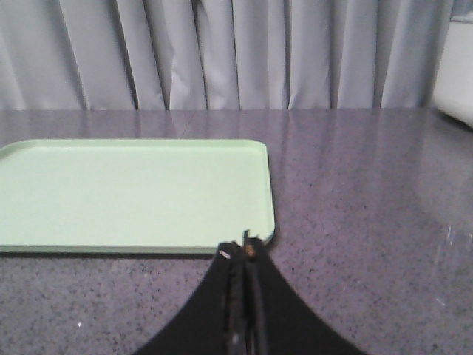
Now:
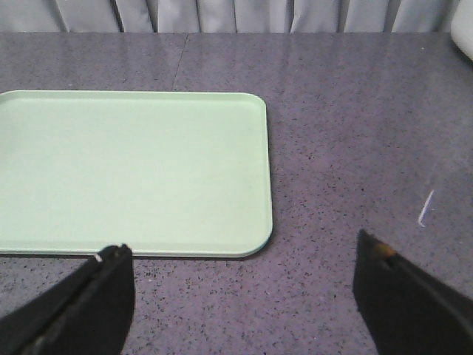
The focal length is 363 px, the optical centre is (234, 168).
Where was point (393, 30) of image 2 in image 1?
[382, 106]
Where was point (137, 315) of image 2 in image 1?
[130, 304]
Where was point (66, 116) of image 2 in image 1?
[78, 158]
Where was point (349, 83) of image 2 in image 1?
[345, 138]
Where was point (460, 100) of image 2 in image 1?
[452, 148]
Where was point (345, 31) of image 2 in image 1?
[338, 107]
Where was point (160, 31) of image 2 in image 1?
[171, 108]
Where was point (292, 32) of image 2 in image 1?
[290, 108]
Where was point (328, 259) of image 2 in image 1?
[334, 259]
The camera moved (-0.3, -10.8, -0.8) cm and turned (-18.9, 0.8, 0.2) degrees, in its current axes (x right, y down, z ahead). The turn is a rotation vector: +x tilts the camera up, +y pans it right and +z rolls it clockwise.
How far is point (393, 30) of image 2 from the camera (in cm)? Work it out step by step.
In image 1: (382, 106)
Lens distortion: small
With the camera's turn undone = (382, 106) rotated by (18.9, -0.8, -0.2) degrees = (393, -30)
Shift in y = -30 - 30 = -60 px
Pixels from centre = -30 - 168 = -198 px
Depth = (focal length * move down - pixels from centre * move ahead) / shift = (363 * (-10.8) - (-198) * (-0.8)) / (-60) = (-3920.4 - 158.4) / (-60) = -4078.8 / (-60) = 68.0 cm
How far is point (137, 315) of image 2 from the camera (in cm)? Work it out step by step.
In image 1: (130, 304)
Lens distortion: small
With the camera's turn undone = (130, 304) rotated by (18.9, -0.8, -0.2) degrees = (132, 179)
Shift in y = 179 - 315 = -136 px
Pixels from centre = 179 - 168 = 11 px
Depth = (focal length * move down - pixels from centre * move ahead) / shift = (363 * (-10.8) - 11 * (-0.8)) / (-136) = (-3920.4 - (-8.8)) / (-136) = -3911.6 / (-136) = 28.8 cm
